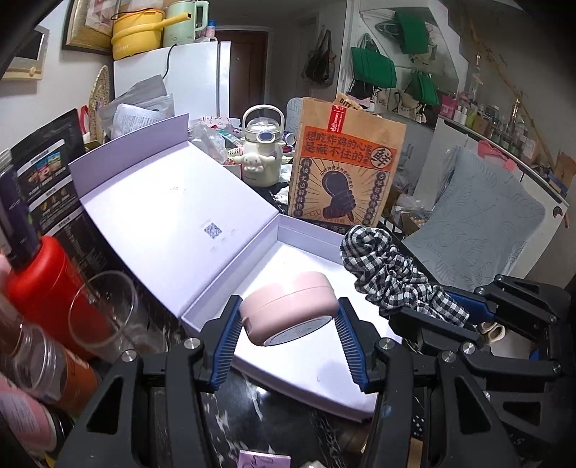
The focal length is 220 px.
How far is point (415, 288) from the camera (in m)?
0.106
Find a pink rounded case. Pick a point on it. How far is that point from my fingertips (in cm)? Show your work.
Where the fingertips would meet: pixel (286, 301), depth: about 13.1 cm
Pink rounded case: pixel (277, 314), depth: about 8.8 cm
Ahead = object depth - fingertip depth = 8.8 - 13.1 = -4.3 cm
Right of the fingertips: about -0.4 cm
Down from the fingertips: about -0.6 cm
Distance = sqrt(ahead^2 + right^2 + down^2) = sqrt((-4.3)^2 + (-0.4)^2 + (-0.6)^2) = 4.4 cm
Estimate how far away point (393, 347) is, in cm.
7.2
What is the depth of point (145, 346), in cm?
16.9
